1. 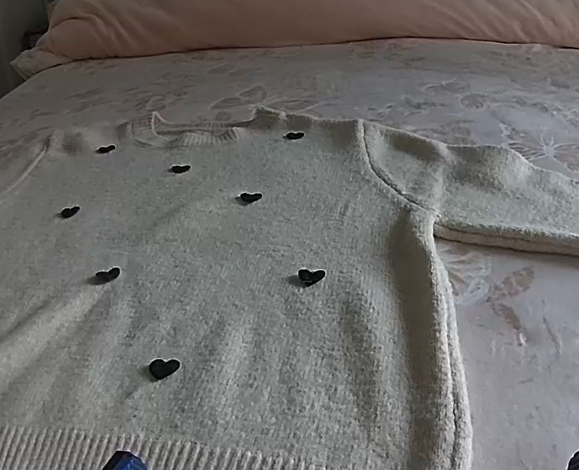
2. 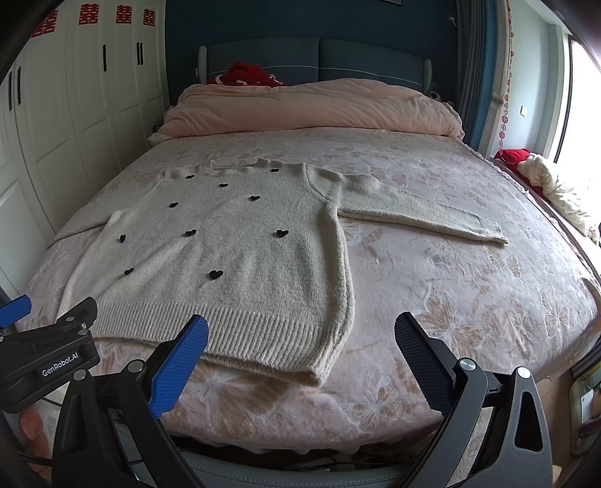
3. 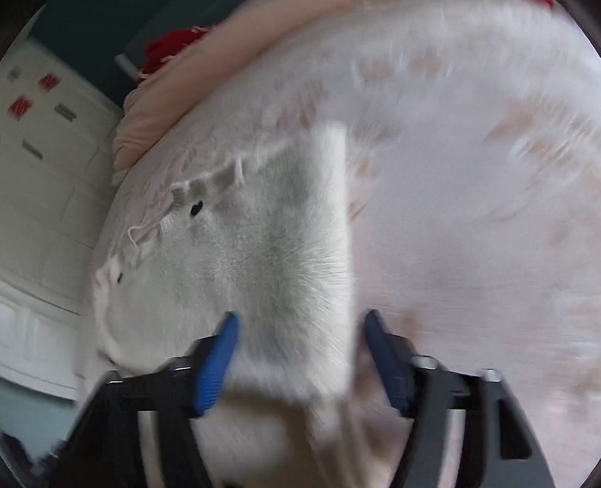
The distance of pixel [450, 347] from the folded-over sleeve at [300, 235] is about 3.8 inches.
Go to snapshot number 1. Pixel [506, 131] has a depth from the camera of 25.0 inches.
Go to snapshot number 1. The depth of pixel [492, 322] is 13.6 inches.
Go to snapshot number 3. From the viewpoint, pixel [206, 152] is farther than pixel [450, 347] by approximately 9.7 inches.
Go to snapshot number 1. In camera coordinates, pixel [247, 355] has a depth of 12.4 inches.
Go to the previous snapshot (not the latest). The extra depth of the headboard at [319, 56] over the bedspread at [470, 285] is 42.7 inches.
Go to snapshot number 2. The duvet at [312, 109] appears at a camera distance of 36.8 inches.
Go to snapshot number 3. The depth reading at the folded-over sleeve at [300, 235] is 5.4 inches.
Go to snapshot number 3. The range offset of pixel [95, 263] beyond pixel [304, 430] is 16.5 inches.
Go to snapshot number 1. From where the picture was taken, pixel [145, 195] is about 19.8 inches away.
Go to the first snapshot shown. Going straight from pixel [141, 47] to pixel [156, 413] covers 37.1 inches.
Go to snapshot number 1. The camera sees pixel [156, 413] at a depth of 10.9 inches.
